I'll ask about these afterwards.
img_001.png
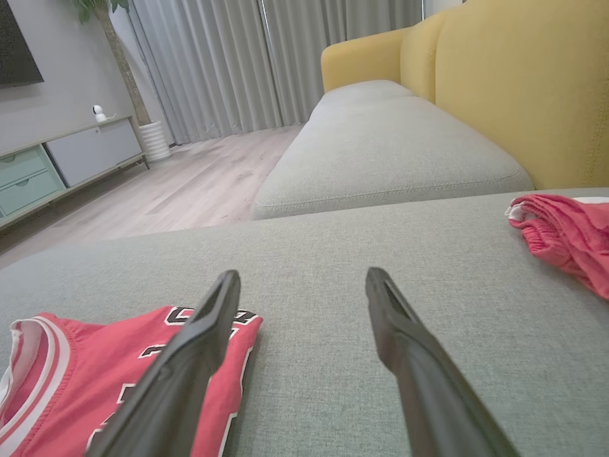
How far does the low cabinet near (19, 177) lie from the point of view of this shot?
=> around 1.85 metres
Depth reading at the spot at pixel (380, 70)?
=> around 2.55 metres
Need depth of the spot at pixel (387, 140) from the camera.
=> around 0.76 metres
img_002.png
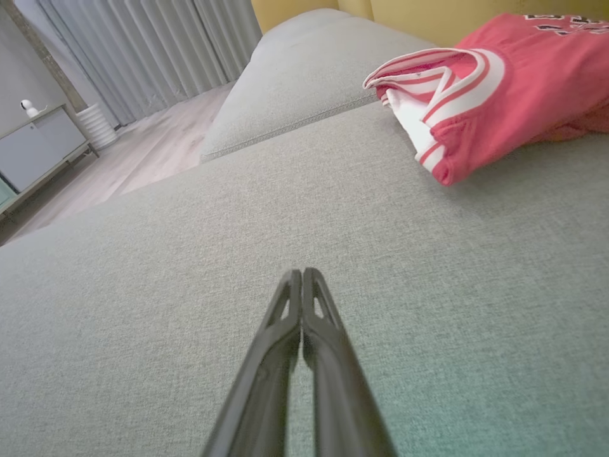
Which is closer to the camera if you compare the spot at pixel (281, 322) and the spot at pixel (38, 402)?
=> the spot at pixel (281, 322)
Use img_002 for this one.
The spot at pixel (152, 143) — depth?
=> around 2.49 metres
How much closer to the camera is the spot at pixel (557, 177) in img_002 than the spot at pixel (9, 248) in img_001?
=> 1.60 metres
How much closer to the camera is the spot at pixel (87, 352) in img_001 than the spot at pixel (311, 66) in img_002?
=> 0.51 metres
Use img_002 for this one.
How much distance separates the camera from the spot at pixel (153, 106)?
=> around 3.70 metres
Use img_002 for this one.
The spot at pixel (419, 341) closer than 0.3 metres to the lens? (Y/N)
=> Y
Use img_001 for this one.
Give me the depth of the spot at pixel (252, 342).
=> around 0.22 metres
